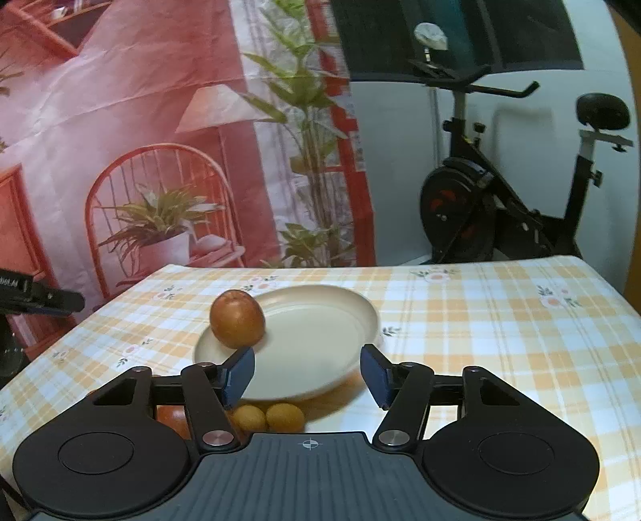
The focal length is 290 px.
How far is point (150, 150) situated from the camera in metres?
0.630

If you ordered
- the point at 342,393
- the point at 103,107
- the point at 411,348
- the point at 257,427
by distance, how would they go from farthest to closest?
the point at 103,107 > the point at 411,348 > the point at 342,393 > the point at 257,427

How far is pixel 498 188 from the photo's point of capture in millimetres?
949

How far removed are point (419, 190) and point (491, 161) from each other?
1.426 ft

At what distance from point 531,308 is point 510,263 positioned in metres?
0.137

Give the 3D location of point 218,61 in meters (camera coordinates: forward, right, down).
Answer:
(0.639, -0.244, -0.606)

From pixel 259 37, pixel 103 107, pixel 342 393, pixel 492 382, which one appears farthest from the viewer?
pixel 259 37

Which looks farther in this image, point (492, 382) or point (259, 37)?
point (259, 37)

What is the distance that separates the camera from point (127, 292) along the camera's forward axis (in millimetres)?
590

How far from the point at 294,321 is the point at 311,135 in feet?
2.356

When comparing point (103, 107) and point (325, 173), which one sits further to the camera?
point (325, 173)

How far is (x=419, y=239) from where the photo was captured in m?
1.562

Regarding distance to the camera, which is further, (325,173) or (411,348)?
(325,173)

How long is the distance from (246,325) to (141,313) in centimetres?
28.7

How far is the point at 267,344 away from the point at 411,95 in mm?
1551

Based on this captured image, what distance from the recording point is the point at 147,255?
27.70 inches

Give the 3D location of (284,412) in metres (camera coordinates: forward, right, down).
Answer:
(0.209, -0.017, 0.099)

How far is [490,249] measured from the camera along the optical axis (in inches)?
42.96

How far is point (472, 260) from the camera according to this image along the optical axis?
47.29 inches

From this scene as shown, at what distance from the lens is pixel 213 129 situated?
0.702m

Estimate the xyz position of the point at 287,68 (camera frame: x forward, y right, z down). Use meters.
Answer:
(0.749, -0.058, -0.649)

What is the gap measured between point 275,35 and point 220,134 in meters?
0.390

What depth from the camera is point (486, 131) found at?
3.690 ft
